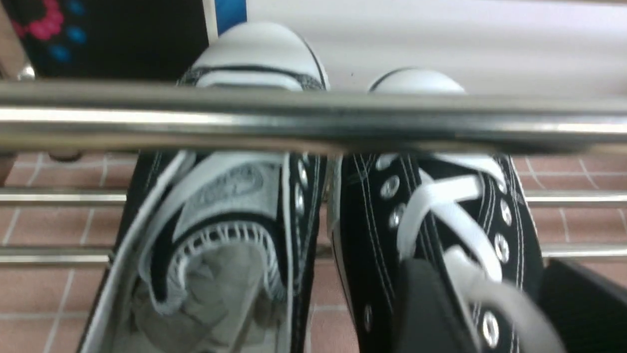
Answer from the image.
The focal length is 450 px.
closer one (the surface at column 214, row 283, the surface at column 92, row 167): The surface at column 214, row 283.
closer one (the surface at column 610, row 329, the surface at column 122, row 183): The surface at column 610, row 329.
closer one (the surface at column 140, row 45, the surface at column 145, row 300): The surface at column 145, row 300.
the surface at column 145, row 300 to the surface at column 122, row 183 straight line: 9 inches.
